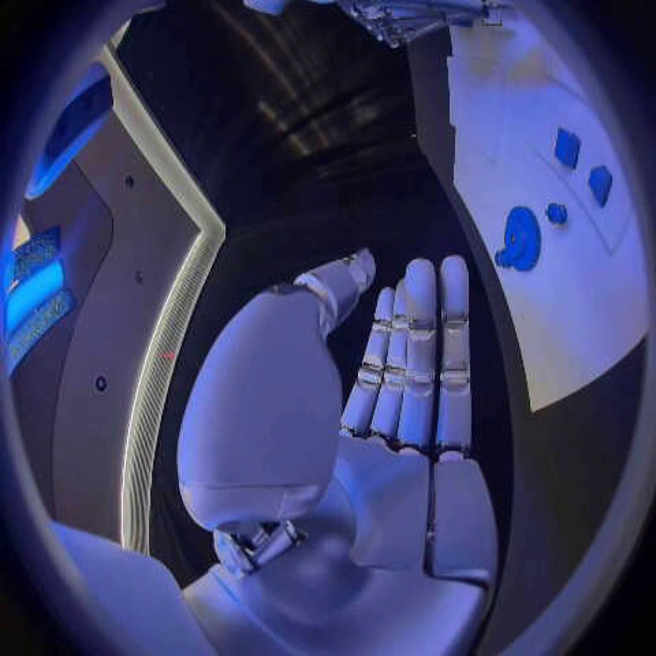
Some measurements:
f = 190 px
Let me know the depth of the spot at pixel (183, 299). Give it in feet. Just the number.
4.7
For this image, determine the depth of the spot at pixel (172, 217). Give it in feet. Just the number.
4.7
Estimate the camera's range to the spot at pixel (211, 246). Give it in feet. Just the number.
5.5
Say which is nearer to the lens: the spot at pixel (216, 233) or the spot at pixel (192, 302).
spot at pixel (192, 302)
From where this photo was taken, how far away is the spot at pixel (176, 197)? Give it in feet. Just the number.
4.8
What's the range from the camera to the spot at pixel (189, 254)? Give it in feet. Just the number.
5.0
